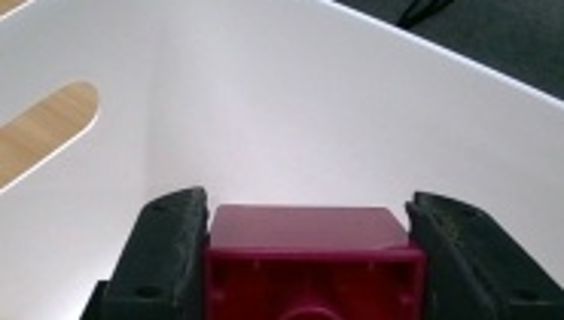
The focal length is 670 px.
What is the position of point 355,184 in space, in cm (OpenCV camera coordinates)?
(2.9, 1.0, 26.3)

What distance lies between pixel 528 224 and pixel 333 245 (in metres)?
0.133

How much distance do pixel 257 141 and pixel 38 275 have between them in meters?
0.114

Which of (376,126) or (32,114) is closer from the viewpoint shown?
(376,126)

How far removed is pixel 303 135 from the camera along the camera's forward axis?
0.267 metres

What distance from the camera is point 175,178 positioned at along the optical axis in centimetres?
32.2

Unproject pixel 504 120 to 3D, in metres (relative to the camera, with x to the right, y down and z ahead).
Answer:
(0.064, -0.011, 0.195)

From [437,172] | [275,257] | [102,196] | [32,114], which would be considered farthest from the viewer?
[32,114]

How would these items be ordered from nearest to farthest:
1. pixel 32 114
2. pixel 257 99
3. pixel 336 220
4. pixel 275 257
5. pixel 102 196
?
pixel 275 257 < pixel 336 220 < pixel 257 99 < pixel 102 196 < pixel 32 114

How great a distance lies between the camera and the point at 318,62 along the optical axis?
23.6cm

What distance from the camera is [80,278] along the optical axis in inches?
12.12

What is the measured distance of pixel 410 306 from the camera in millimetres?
94

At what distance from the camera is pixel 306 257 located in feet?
0.305

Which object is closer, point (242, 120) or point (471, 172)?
point (471, 172)

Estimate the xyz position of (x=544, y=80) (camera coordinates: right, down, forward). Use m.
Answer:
(0.529, -0.157, 1.383)

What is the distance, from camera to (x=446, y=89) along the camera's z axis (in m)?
0.204

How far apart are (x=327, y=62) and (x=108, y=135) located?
10.8 cm

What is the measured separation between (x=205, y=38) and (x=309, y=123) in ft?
0.177

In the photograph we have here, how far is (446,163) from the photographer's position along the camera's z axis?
222 mm

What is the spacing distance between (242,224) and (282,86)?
0.150 meters

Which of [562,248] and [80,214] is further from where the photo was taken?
[80,214]

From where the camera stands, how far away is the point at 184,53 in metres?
0.277
